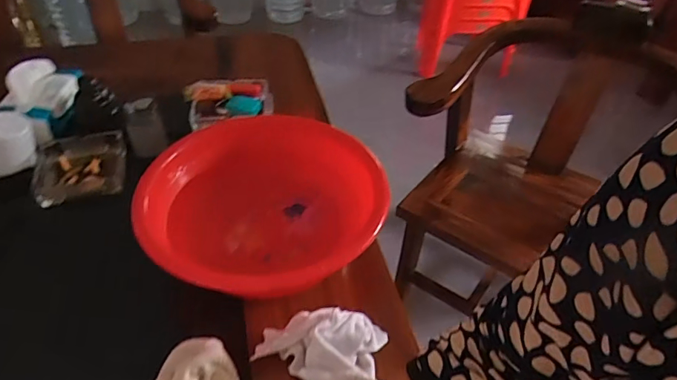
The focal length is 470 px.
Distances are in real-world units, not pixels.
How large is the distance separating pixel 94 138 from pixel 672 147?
0.77 metres

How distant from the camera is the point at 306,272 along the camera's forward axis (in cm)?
49.7

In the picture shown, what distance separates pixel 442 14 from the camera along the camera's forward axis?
2.13 meters

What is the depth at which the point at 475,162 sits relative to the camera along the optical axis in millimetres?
1252

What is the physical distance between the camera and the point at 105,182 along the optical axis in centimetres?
70.0

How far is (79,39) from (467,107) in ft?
6.04

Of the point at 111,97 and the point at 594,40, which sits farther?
the point at 594,40

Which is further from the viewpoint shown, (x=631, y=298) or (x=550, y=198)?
(x=550, y=198)

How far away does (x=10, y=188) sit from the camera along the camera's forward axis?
69.9 centimetres

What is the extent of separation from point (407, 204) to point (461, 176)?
165mm

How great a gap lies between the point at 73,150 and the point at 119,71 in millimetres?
304

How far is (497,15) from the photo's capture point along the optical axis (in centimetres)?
217.2

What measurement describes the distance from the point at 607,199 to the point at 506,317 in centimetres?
12.5

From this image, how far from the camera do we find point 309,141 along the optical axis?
2.221ft

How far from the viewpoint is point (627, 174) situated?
235 millimetres

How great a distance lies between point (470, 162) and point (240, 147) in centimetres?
75.9

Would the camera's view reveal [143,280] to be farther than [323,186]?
No

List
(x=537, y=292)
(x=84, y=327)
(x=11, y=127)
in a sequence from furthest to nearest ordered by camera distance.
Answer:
1. (x=11, y=127)
2. (x=84, y=327)
3. (x=537, y=292)

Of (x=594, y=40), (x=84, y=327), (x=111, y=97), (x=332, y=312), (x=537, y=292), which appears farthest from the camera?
(x=594, y=40)

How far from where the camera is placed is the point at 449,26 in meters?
2.14

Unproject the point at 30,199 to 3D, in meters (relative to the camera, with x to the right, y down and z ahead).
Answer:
(-0.440, 0.013, 0.679)

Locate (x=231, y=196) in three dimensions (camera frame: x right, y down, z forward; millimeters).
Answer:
(-142, 8, 632)

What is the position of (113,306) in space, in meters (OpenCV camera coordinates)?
(-0.282, 0.146, 0.595)
